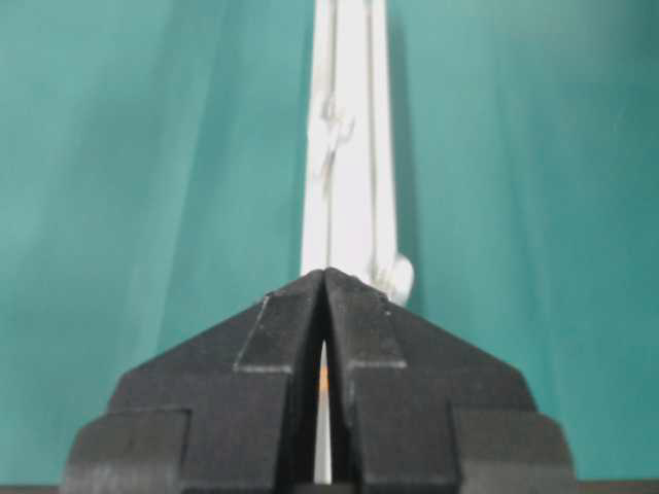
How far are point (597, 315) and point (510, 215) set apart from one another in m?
0.089

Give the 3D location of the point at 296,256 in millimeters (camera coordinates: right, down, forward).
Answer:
(-19, 0, 436)

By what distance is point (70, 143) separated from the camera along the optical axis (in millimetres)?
477

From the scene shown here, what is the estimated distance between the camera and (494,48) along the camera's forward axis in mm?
561

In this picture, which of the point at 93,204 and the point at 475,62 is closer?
the point at 93,204

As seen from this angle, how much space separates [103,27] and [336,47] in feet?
0.636

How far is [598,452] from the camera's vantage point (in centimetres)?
38.4

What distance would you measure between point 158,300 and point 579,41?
42.1cm

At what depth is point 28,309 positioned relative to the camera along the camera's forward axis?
1.327 ft

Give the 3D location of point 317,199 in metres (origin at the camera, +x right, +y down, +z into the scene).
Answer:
(-0.005, -0.037, 0.430)

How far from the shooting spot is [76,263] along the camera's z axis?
42.3 cm

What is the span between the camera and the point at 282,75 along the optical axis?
0.533 metres

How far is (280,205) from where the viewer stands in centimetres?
45.9

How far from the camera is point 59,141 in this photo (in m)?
0.478

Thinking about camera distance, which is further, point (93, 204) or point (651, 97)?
point (651, 97)

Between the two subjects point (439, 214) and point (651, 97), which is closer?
point (439, 214)

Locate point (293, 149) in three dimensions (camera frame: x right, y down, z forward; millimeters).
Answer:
(-23, -78, 489)

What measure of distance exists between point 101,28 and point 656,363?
1.588 ft

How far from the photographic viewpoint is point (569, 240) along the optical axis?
0.460 m

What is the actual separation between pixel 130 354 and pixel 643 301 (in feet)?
1.075

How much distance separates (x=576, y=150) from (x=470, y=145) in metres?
0.082
